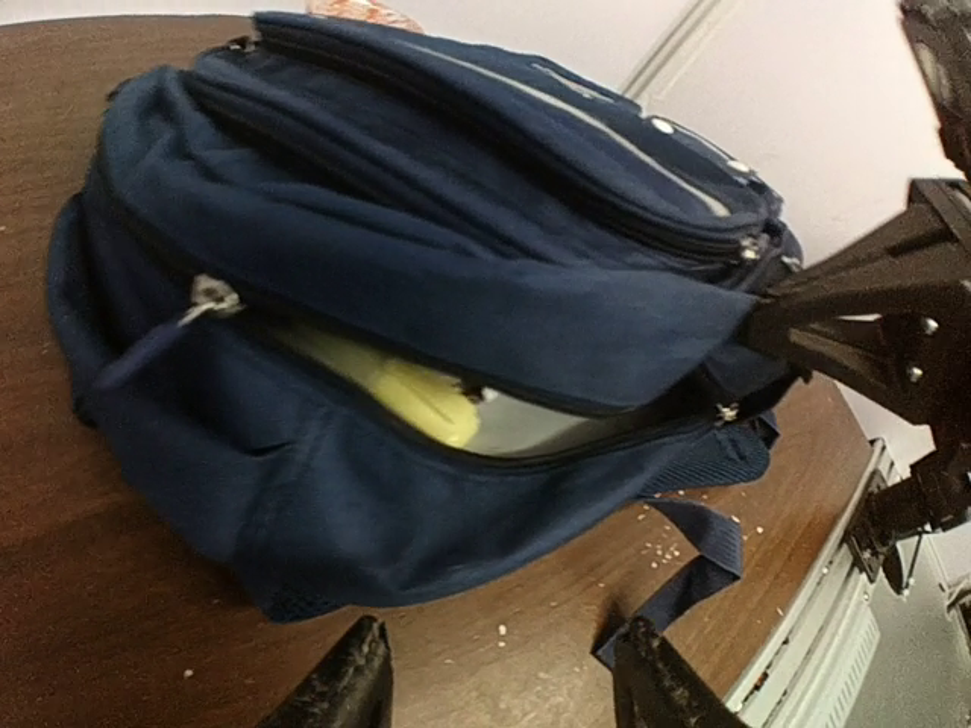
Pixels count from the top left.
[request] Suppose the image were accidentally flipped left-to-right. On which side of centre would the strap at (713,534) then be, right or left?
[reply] left
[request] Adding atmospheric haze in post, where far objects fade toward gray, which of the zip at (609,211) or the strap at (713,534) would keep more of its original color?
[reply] the zip
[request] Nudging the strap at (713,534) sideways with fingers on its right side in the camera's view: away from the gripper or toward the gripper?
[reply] toward the gripper
